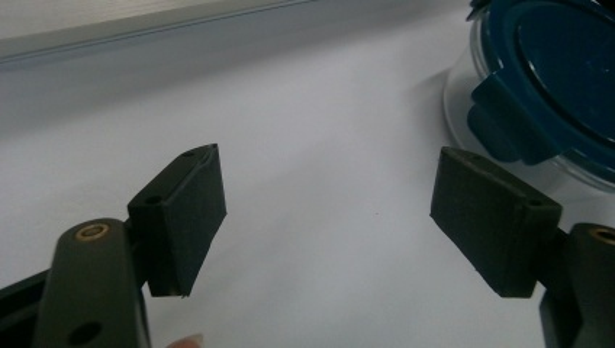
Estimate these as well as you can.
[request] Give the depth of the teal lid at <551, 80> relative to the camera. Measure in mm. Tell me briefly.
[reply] The teal lid at <551, 80> appears at a camera distance of 168 mm.
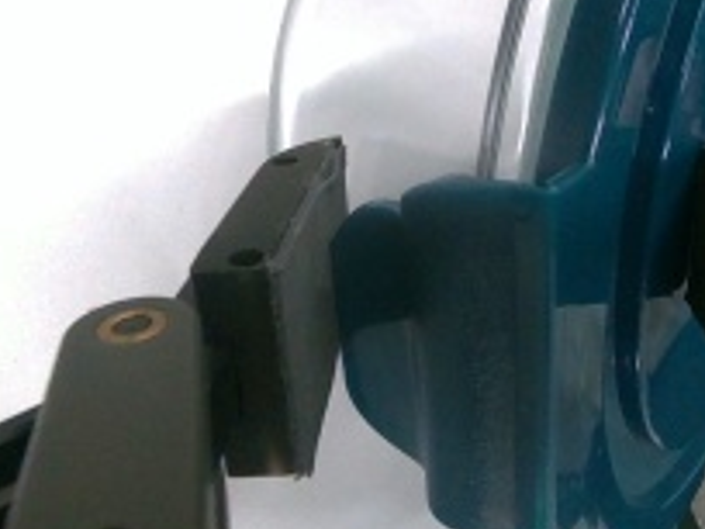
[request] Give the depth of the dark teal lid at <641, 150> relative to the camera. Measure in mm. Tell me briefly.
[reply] The dark teal lid at <641, 150> appears at a camera distance of 92 mm.
